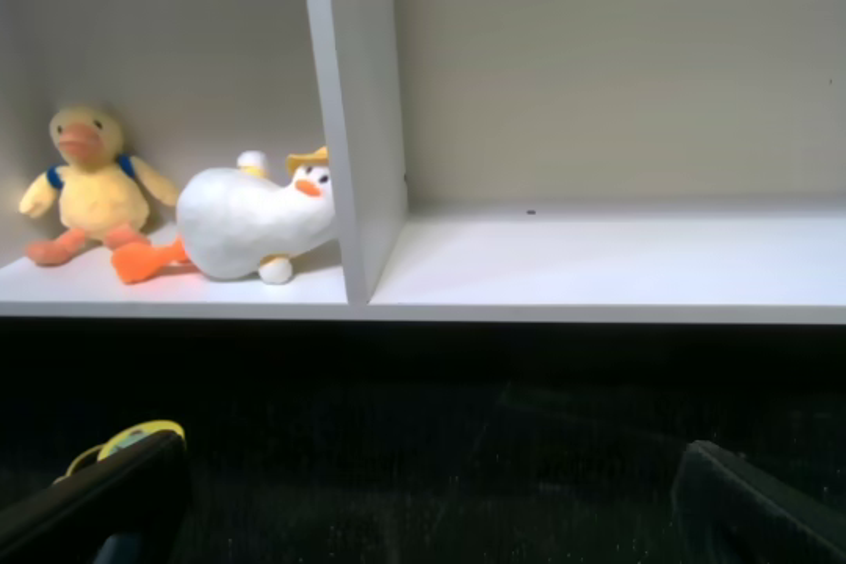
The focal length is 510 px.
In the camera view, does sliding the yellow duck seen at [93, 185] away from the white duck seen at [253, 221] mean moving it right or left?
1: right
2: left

2

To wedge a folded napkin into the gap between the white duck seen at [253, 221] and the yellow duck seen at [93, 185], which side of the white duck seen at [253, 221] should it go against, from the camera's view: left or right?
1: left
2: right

1

